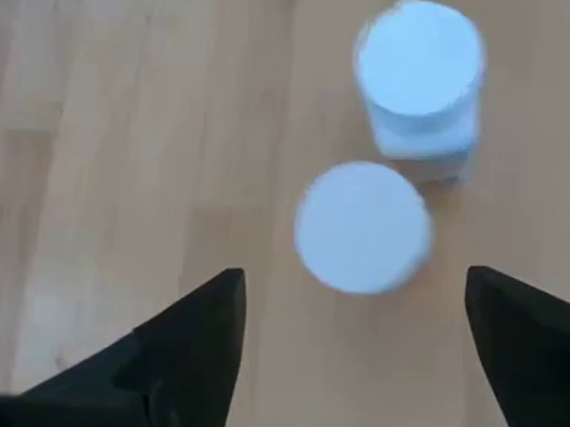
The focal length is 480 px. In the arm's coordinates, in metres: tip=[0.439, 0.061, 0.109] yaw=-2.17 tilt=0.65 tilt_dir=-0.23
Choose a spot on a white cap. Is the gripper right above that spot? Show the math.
White cap: pixel (365, 223)
Spot straight below the gripper: (410, 309)
Error right in the image ≈ -0.008 m
Error up in the image ≈ 0.026 m
Image right, in the arm's axes = (cos(yaw), sin(yaw)) = (cos(-2.17), sin(-2.17)) = (-0.564, -0.826)
Image up, in the arm's axes = (-sin(yaw), cos(yaw)) = (0.826, -0.564)
Move = error right × image right + error up × image up = -0.008 × (-0.564, -0.826) + 0.026 × (0.826, -0.564) = (0.026, -0.008) m
New position = tip + move = (0.439, 0.061) + (0.026, -0.008) = (0.465, 0.053) m
Length of the move = √(0.026² + (-0.008)²) = 0.027 m
Lined up (within 0.02 m)? 0.027 ≥ 0.02, so no
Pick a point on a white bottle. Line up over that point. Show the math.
White bottle: pixel (420, 48)
Spot straight below the gripper: (410, 309)
Error right in the image ≈ 0.014 m
Error up in the image ≈ 0.076 m
Image right, in the arm's axes = (cos(yaw), sin(yaw)) = (cos(-2.17), sin(-2.17)) = (-0.564, -0.826)
Image up, in the arm's axes = (-sin(yaw), cos(yaw)) = (0.826, -0.564)
Move = error right × image right + error up × image up = 0.014 × (-0.564, -0.826) + 0.076 × (0.826, -0.564) = (0.055, -0.054) m
New position = tip + move = (0.439, 0.061) + (0.055, -0.054) = (0.494, 0.007) m
Length of the move = √(0.055² + (-0.054)²) = 0.077 m
Lined up before the move (within 0.02 m)? 0.077 ≥ 0.02, so no
